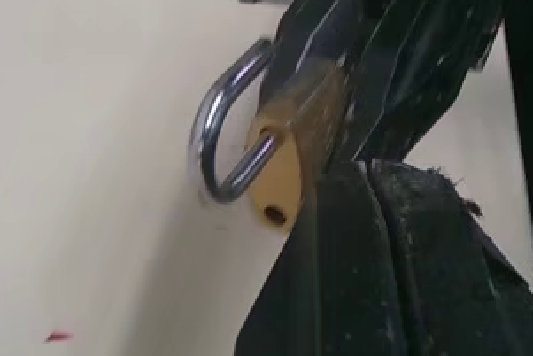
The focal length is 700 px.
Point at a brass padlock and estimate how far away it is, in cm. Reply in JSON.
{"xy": [301, 116], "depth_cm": 11.6}
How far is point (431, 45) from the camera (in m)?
0.141
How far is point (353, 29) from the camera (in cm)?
15.5
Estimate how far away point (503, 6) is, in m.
0.177
